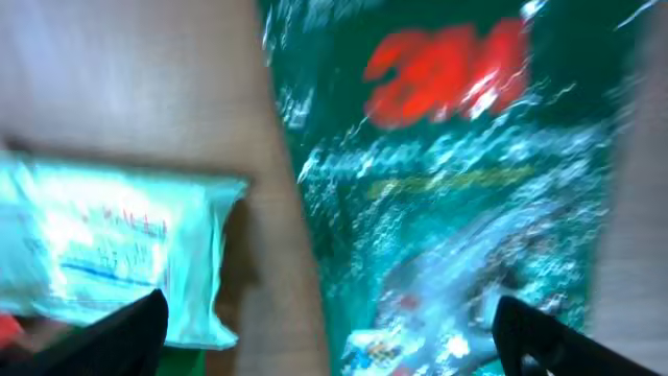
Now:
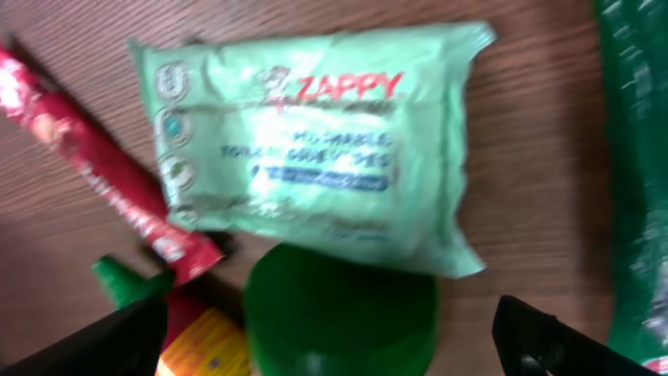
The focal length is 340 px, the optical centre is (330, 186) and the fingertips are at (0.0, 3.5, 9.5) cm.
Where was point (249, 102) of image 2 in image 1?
[56, 211]
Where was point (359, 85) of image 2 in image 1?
[145, 212]
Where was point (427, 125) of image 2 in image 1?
[192, 247]
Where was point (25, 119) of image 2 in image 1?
out of view
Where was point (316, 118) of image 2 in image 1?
[109, 233]
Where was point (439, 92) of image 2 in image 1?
[204, 225]
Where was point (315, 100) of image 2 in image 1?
[110, 219]
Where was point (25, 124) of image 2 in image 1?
out of view
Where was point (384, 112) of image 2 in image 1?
[162, 235]
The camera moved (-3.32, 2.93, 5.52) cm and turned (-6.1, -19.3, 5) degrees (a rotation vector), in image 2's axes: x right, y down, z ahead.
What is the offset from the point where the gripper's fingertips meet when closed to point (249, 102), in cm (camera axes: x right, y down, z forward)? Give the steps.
Match in image 1: (56, 211)
Lens distortion: small
With the camera's turn undone = (56, 211) rotated by (6.1, 19.3, -5) degrees = (211, 188)
Parallax in y = 188 − 102 = 86 px
Pixels from centre = 188 − 186 = 2 px
Depth = (focal length × move down − pixels from centre × move ahead) ÷ parallax = (340 × 2.93 − 2 × 5.52) ÷ 86 = (996.2 − 11.04) ÷ 86 = 985.16 ÷ 86 = 11.5 cm
Right of the camera = (x − centre x) × depth ÷ focal length = (249 − 330) × 11.5 ÷ 340 = -2.7 cm
Down from the camera = (y − centre y) × depth ÷ focal length = (102 − 186) × 11.5 ÷ 340 = -2.8 cm
From the fingertips = (right, down, depth) − fingertips = (-2.7, -2.8, 11.5) − (0.0, 3.5, 9.5) = (-2.7, -6.3, 2.0) cm
Between the fingers? no
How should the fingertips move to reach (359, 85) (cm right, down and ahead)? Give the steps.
Match in image 1: (145, 212)
Lens distortion: small
With the camera's turn undone = (145, 212) rotated by (6.1, 19.3, -5) degrees = (276, 184)
Parallax in y = 184 − 85 = 99 px
Pixels from centre = 184 − 186 = -2 px
Depth = (focal length × move down − pixels from centre × move ahead) ÷ parallax = (340 × 2.93 − (-2) × 5.52) ÷ 99 = (996.2 − (-11.04)) ÷ 99 = 1007.24 ÷ 99 = 10.2 cm
Right of the camera = (x − centre x) × depth ÷ focal length = (359 − 330) × 10.2 ÷ 340 = 0.9 cm
Down from the camera = (y − centre y) × depth ÷ focal length = (85 − 186) × 10.2 ÷ 340 = -3.0 cm
From the fingertips = (right, down, depth) − fingertips = (0.9, -3.0, 10.2) − (0.0, 3.5, 9.5) = (0.9, -6.5, 0.7) cm
Between the fingers? no
